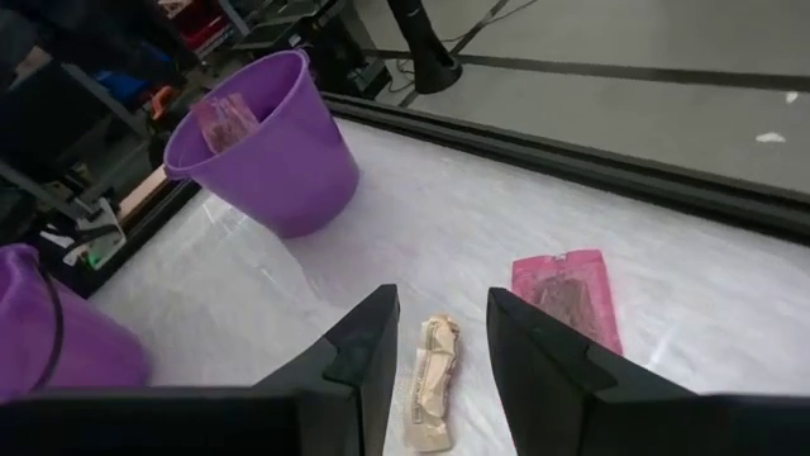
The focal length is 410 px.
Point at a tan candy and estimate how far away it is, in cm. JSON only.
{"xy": [433, 379], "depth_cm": 23.5}
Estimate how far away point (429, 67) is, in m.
1.952
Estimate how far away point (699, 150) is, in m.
1.206
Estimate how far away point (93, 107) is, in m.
2.616
